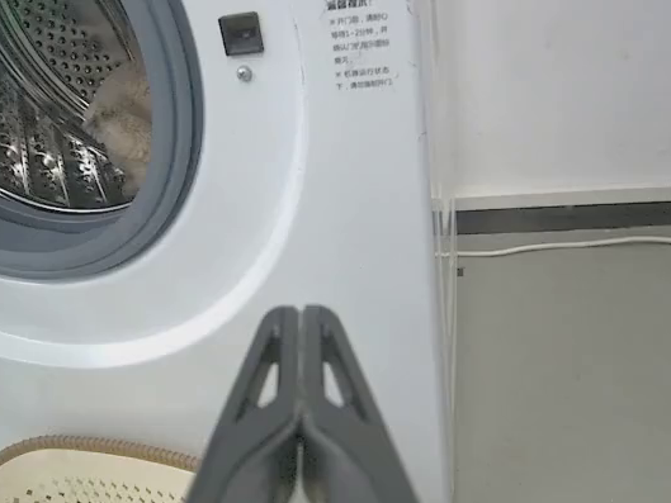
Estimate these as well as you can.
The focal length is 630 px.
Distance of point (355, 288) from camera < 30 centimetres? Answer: no
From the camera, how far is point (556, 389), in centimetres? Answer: About 72.4 centimetres.
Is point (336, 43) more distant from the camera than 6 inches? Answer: yes
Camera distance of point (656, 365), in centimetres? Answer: I'd estimate 73.2 centimetres.
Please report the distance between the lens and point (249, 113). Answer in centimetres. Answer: It's about 37.5 centimetres away.
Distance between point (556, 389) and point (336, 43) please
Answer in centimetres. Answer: The distance is about 54.0 centimetres.
